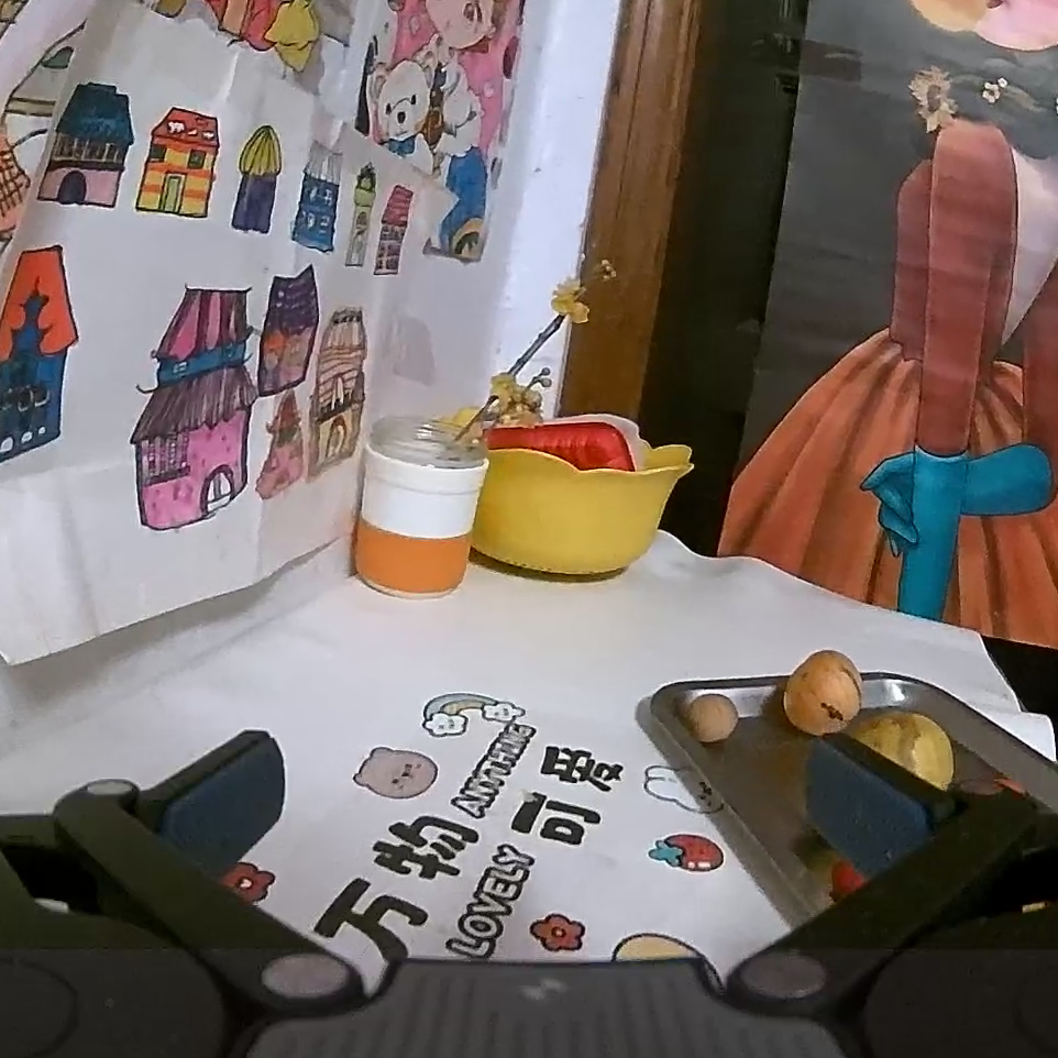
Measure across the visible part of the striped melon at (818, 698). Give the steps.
Real size ~ 4.8 cm
Edges: (791, 726), (854, 664)
Apparent size = sqrt((854 - 791)**2 + (726 - 664)**2) = 88 px
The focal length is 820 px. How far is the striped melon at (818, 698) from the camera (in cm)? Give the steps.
Distance = focal length * real size / apparent size = 820 * 4.8 / 88 = 44.7 cm
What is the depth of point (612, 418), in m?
0.605
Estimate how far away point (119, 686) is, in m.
0.337
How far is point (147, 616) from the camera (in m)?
0.335
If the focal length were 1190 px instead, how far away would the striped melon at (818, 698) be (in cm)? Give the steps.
Distance = focal length * real size / apparent size = 1190 * 4.8 / 88 = 64.9 cm
